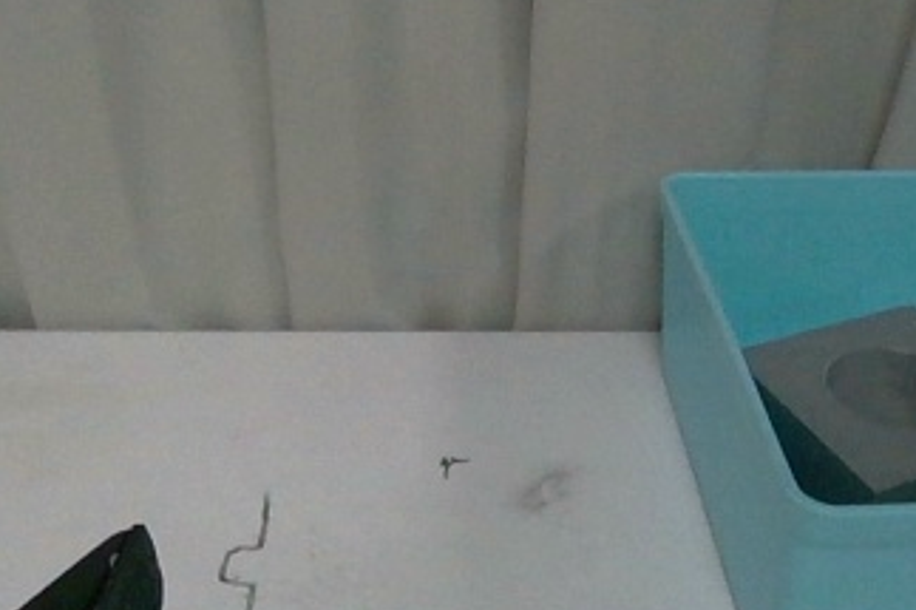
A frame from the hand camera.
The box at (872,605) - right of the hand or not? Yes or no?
Yes.
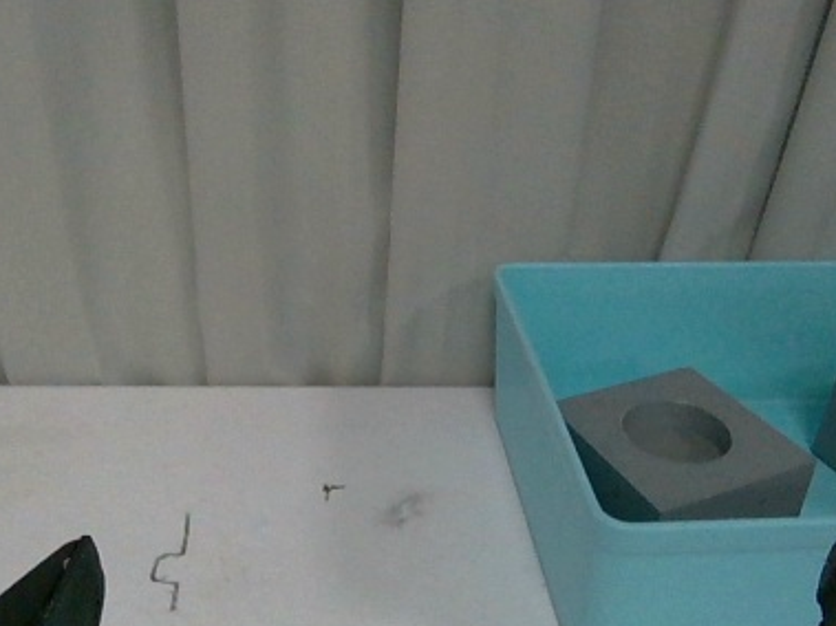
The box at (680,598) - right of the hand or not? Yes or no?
Yes.
